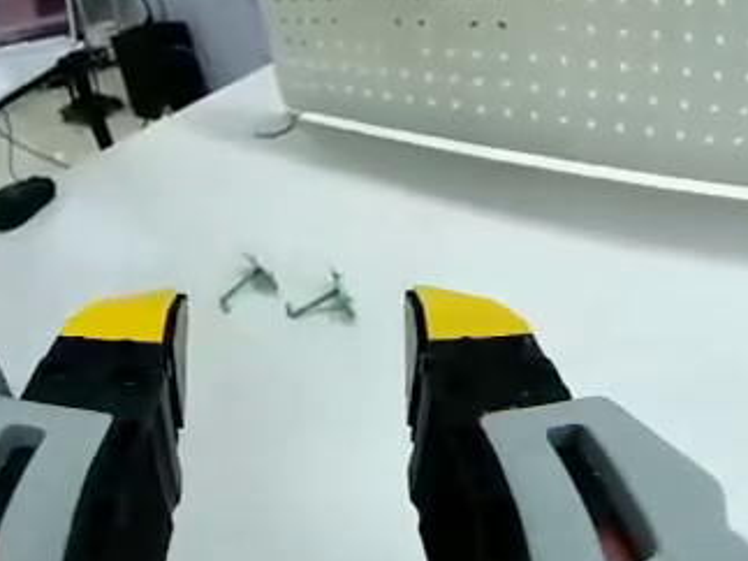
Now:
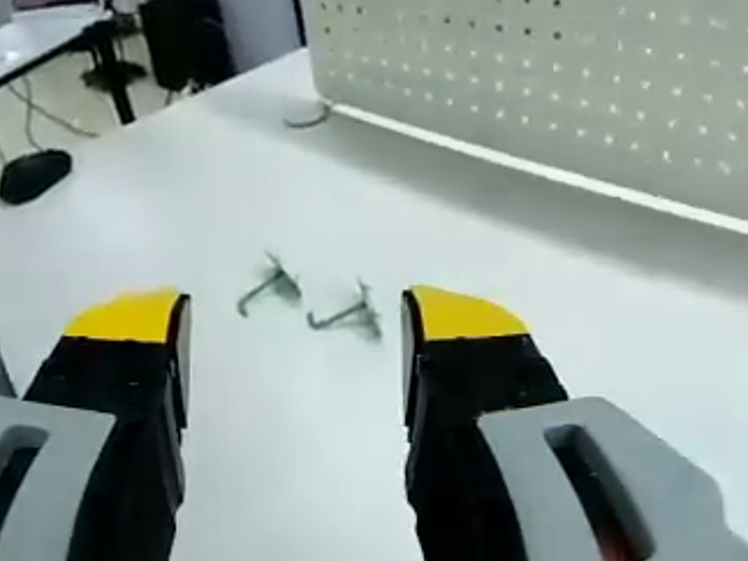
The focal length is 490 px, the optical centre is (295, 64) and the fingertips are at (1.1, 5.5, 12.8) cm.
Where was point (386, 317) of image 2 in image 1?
[359, 301]
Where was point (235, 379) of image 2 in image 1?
[221, 370]
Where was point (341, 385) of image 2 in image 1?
[322, 371]
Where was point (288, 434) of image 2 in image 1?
[273, 418]
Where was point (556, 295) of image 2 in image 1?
[528, 270]
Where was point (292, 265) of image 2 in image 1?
[269, 262]
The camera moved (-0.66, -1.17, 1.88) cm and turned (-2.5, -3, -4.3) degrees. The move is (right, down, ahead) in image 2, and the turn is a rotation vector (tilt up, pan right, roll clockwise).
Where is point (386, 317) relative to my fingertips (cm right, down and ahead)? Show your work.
Same point in image 1: (359, 301)
Lens distortion: too large to triangulate
Depth ≈ 27.7 cm
Right of the camera ≈ 5.8 cm
Down from the camera ≈ 16.0 cm
Offset = (right, down, depth) − fingertips = (5.8, 16.0, 27.7) − (1.1, 5.5, 12.8) = (4.7, 10.5, 14.9) cm
Between the fingers? no
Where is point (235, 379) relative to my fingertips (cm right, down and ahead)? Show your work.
Same point in image 1: (221, 370)
Lens distortion: large, but it mostly cancels out here
Corrected for the turn = (221, 370) rotated by (2.5, 3, 4.3) degrees = (227, 334)
Shift in y = 334 − 379 = -45 px
Pixels from centre = 334 − 64 = 270 px
Depth = (focal length × move down − pixels from centre × move ahead) / shift = (490 × (-1.17) − 270 × 1.88) / (-45) = (-573.3 − 507.6) / (-45) = -1080.9 / (-45) = 24.0 cm
Right of the camera ≈ -3.5 cm
Down from the camera ≈ 18.2 cm
Offset = (right, down, depth) − fingertips = (-3.5, 18.2, 24.0) − (1.1, 5.5, 12.8) = (-4.6, 12.7, 11.2) cm
Between the fingers? no
